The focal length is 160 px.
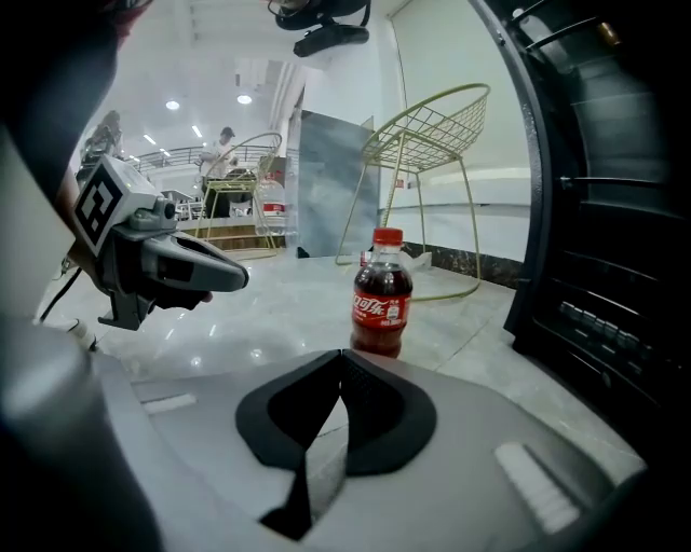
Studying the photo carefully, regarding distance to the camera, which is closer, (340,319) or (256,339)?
(256,339)

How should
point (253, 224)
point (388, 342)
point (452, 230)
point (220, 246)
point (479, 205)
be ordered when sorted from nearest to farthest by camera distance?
point (388, 342)
point (479, 205)
point (452, 230)
point (220, 246)
point (253, 224)

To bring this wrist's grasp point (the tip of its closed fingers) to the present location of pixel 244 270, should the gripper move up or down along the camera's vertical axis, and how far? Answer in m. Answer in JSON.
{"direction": "up", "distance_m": 0.053}

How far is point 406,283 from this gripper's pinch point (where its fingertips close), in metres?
0.088

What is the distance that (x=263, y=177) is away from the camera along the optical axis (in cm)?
114.6

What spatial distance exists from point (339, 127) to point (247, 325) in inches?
42.02

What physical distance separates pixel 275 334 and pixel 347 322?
0.121 m

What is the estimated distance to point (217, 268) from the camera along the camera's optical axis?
0.129 meters

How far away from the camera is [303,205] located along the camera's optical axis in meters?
0.809

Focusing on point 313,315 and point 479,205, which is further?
point 479,205

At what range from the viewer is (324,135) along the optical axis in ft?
2.470

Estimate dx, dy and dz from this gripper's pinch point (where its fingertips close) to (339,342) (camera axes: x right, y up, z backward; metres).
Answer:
(0.003, -0.053, -0.122)

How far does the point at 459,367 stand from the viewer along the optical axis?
0.547ft

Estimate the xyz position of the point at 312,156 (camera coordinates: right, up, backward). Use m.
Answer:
(-0.156, 0.602, -0.762)

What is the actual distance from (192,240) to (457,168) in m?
1.008

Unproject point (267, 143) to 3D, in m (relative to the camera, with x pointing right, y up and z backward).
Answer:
(-2.845, 4.816, -5.009)

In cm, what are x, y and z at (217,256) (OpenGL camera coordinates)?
(-13.8, 1.6, -15.7)

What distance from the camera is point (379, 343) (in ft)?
0.508

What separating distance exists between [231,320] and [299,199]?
0.699m

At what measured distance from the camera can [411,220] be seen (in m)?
0.825

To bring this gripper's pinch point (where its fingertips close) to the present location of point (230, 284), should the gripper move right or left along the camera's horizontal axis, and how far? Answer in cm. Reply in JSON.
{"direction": "left", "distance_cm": 10.3}

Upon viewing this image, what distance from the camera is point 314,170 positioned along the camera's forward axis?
787 millimetres

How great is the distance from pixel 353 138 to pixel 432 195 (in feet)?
1.905

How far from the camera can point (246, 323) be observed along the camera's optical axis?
0.259m

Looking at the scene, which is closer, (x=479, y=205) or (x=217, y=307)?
(x=217, y=307)

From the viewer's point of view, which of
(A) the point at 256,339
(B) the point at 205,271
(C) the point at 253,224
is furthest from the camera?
(C) the point at 253,224

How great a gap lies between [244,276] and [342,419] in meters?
0.170
